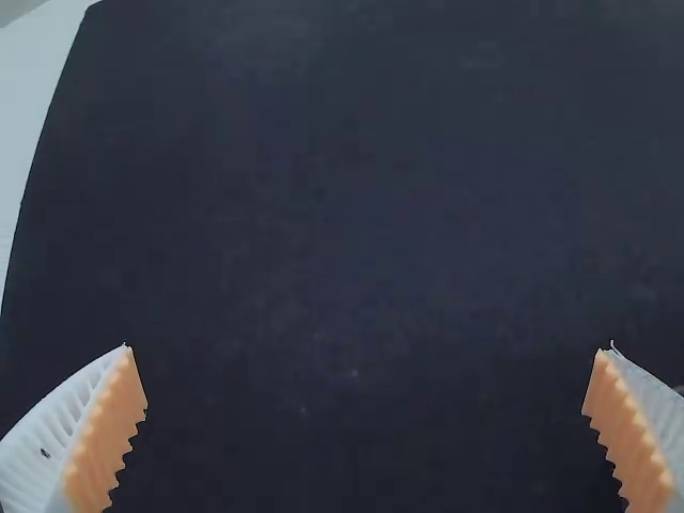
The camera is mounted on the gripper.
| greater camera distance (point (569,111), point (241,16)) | point (241,16) |
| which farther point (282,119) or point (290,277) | point (282,119) |
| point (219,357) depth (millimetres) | 354 |
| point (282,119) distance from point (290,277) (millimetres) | 154 |
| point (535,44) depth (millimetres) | 477 |
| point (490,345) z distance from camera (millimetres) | 332 |
